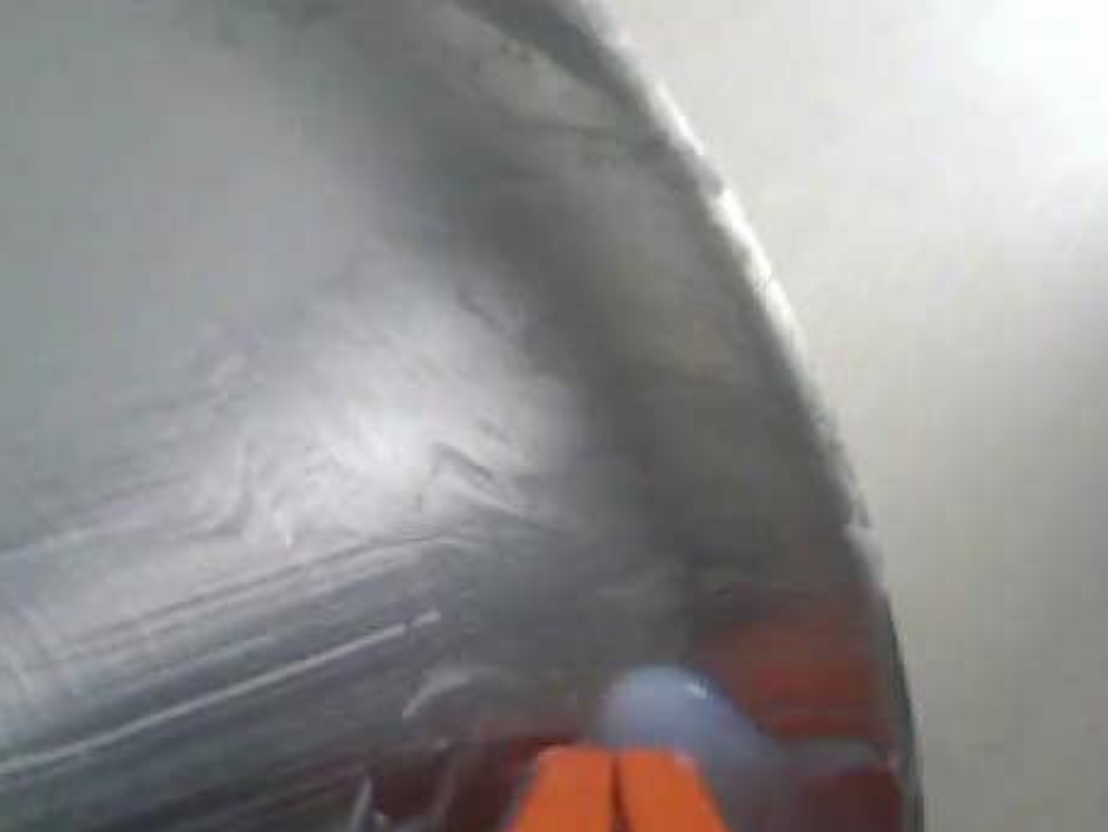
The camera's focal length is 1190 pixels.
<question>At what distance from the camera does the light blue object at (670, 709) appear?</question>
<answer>The depth of the light blue object at (670, 709) is 13.0 cm.</answer>
